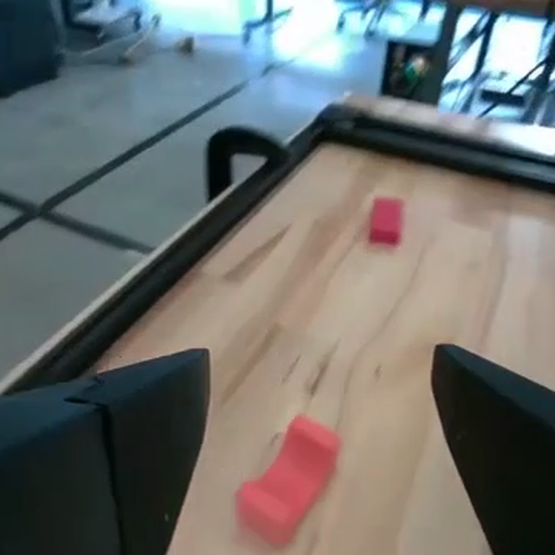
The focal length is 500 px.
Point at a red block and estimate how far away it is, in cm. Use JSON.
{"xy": [293, 472], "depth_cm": 28.1}
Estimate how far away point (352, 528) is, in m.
0.27
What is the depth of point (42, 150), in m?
2.44
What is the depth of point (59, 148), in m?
2.45
